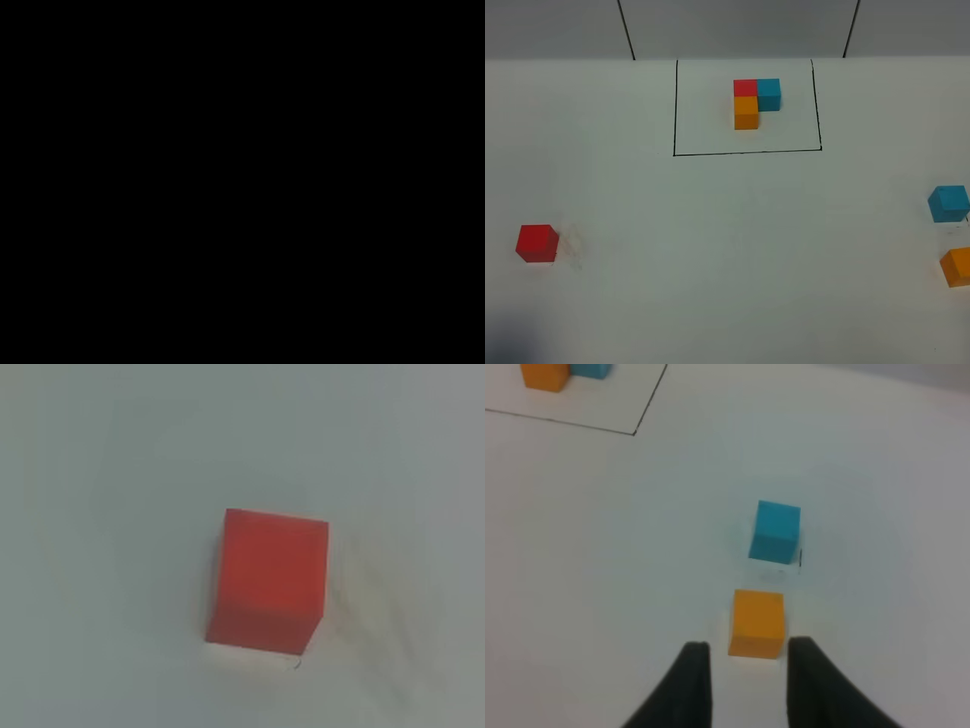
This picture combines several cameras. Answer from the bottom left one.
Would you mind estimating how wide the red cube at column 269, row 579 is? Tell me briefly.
It's about 4.5 cm across.
